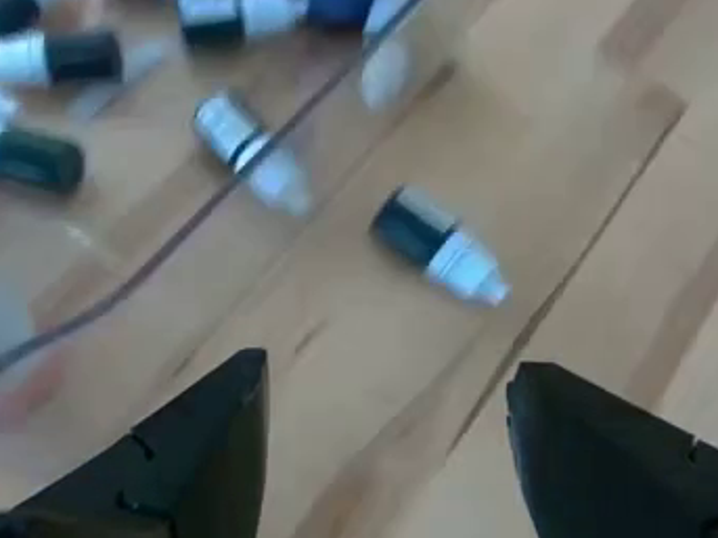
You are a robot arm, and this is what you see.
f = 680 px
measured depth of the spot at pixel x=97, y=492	60 mm
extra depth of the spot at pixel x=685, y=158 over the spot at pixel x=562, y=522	168 mm
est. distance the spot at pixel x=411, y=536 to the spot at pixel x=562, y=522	116 mm
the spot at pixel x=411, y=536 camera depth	195 mm
